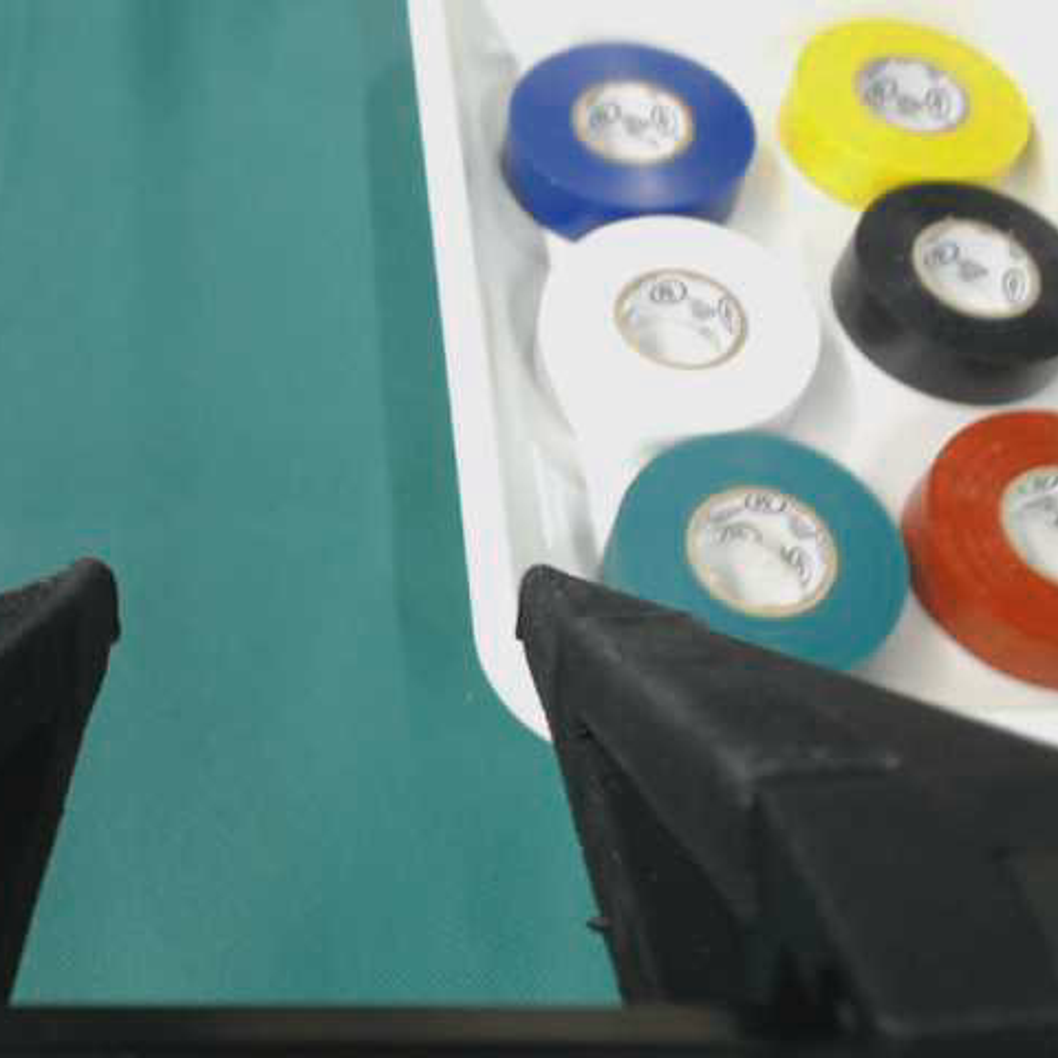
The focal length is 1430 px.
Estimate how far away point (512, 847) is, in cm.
32.9
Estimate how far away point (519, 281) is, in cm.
42.0
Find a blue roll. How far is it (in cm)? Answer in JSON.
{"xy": [624, 131], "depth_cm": 43.7}
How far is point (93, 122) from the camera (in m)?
0.448
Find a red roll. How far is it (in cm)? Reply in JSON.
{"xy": [981, 523], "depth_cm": 35.9}
